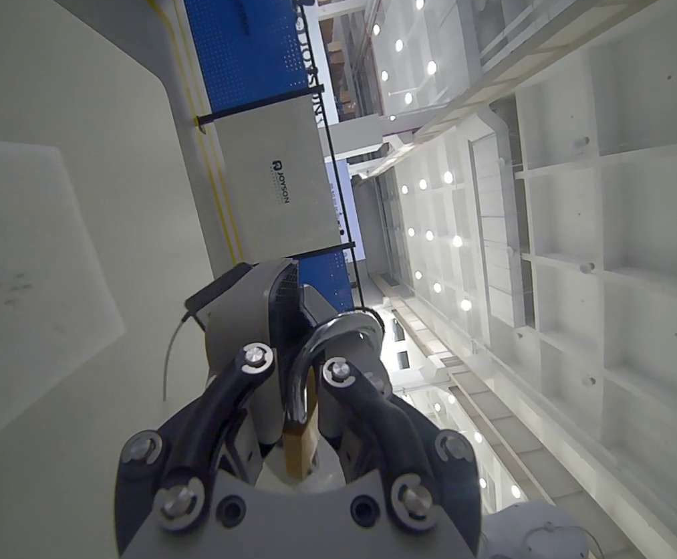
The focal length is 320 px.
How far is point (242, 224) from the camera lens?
280.1 cm

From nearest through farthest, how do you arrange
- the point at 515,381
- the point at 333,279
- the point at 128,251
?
the point at 128,251 < the point at 333,279 < the point at 515,381

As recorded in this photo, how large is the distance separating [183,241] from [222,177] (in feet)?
8.356

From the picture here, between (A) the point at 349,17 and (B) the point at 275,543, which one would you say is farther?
(A) the point at 349,17

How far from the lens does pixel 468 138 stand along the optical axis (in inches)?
218.05

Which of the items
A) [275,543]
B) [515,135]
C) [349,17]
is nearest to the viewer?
[275,543]

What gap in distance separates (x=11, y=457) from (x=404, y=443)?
282 millimetres

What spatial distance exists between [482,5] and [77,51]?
18.733ft

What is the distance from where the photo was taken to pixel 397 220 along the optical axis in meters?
7.620

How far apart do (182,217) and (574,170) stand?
482.0 cm

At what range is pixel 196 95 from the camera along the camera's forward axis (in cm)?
256.8

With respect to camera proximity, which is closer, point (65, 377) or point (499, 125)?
point (65, 377)

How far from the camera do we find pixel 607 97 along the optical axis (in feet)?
11.708

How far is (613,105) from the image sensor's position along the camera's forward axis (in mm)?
3591

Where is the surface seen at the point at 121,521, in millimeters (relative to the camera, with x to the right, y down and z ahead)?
(-44, 49, 56)

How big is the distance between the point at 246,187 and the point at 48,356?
106.60 inches

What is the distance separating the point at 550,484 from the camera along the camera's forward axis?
4.940 m

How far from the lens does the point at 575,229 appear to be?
4.330 metres

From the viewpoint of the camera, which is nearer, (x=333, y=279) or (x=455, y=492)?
(x=455, y=492)

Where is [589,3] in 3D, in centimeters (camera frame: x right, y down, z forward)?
(231.8, -252.9, 289.9)

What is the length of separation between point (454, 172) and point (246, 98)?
456.5 centimetres

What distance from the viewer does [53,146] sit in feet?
0.881

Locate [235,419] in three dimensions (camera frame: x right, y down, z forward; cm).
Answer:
(-2.7, 3.7, 7.9)
